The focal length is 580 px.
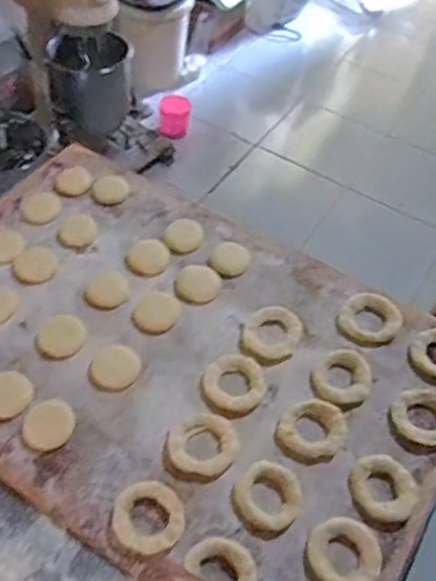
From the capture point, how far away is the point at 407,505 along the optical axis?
53.6 centimetres

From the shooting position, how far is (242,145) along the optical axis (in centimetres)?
227.9

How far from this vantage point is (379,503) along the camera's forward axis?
1.766 feet

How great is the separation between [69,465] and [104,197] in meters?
0.38

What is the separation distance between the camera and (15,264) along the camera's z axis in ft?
2.21

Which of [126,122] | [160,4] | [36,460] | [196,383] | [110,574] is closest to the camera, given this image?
[110,574]

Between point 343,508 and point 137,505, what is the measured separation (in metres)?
0.19

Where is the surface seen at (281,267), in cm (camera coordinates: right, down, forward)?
(7.4, -2.7, 70.8)

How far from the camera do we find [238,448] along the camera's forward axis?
0.56 m

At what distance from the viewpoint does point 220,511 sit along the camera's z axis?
520 mm

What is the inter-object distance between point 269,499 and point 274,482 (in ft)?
0.05

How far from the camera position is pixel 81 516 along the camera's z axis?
1.665 ft

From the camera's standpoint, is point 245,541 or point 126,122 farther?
point 126,122

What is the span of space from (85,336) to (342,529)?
12.55 inches

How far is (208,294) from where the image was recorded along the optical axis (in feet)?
2.22

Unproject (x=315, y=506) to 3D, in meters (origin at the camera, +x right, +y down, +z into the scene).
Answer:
(0.090, 0.201, 0.541)

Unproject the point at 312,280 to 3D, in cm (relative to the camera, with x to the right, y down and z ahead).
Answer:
(11.0, -1.1, 70.6)

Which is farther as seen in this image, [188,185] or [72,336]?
[188,185]

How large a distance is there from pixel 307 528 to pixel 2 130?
1.59m

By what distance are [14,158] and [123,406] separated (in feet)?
4.55

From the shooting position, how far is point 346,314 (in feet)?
2.20

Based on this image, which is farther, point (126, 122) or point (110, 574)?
point (126, 122)

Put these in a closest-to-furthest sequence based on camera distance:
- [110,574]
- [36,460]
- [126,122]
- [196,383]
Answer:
[110,574] < [36,460] < [196,383] < [126,122]
